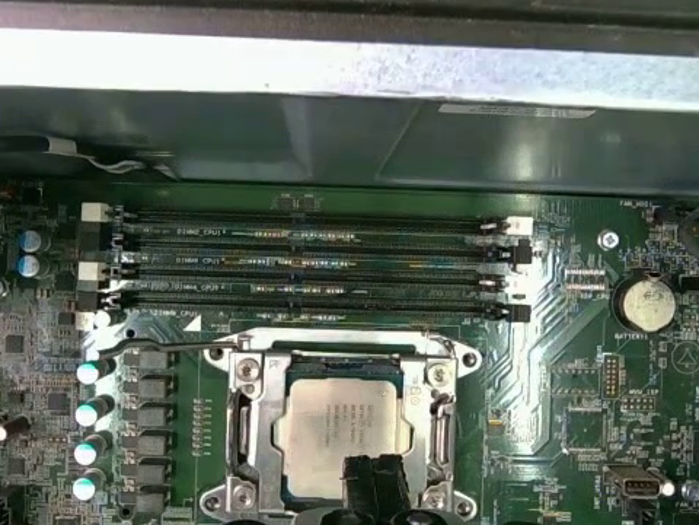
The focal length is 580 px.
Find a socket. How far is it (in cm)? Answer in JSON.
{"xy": [245, 429], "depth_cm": 21.1}
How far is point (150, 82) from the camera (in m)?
0.068
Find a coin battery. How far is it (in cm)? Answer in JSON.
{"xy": [644, 304], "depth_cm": 21.6}
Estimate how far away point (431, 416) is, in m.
0.213
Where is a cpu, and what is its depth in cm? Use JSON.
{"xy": [337, 426], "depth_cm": 21.0}
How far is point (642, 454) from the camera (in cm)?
22.1
